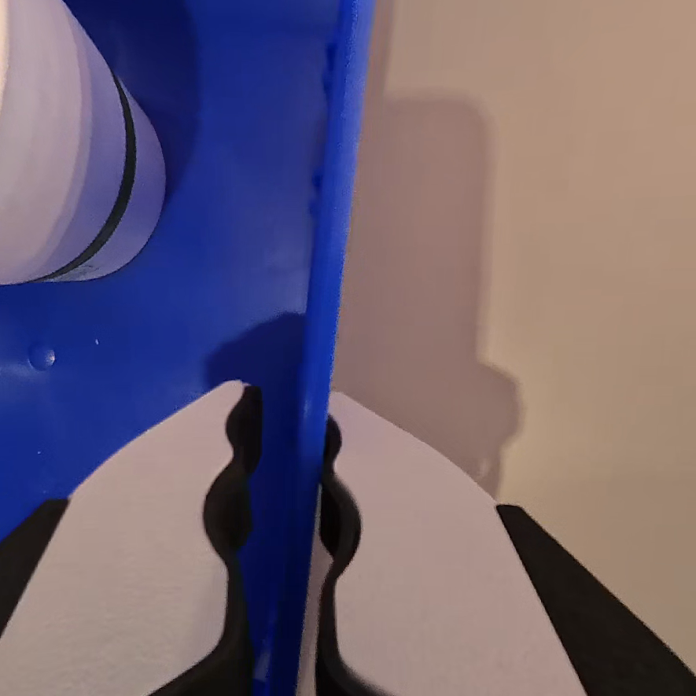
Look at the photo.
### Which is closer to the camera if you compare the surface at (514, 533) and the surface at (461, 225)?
the surface at (514, 533)

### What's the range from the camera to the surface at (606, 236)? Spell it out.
twenty centimetres

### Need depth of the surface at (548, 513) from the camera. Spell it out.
twenty centimetres

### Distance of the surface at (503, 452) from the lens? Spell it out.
twenty centimetres

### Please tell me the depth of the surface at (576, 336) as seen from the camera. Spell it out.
twenty centimetres

